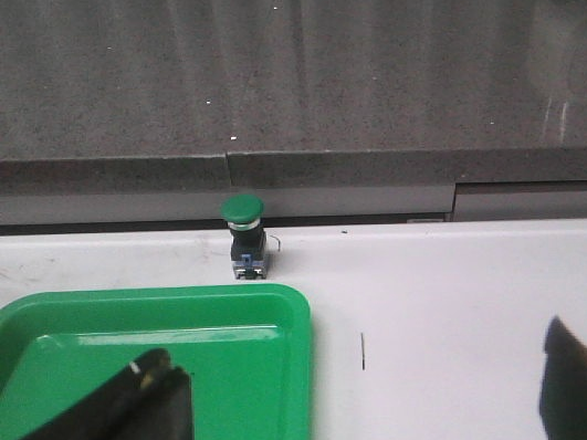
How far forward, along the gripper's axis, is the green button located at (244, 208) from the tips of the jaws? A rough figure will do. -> 36 cm
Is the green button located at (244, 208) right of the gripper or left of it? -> left
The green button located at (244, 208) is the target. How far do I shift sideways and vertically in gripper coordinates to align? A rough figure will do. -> 10 cm left / 8 cm down
